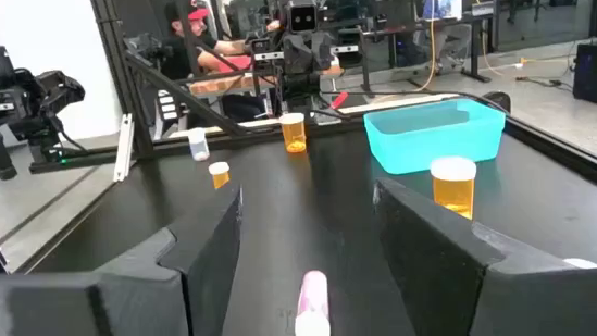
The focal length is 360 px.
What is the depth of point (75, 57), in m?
3.686
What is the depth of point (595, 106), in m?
2.750
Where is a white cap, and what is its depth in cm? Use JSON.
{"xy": [451, 168], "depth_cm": 37.8}
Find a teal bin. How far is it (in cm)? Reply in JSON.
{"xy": [449, 128], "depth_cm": 49.6}
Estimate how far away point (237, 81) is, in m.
1.701
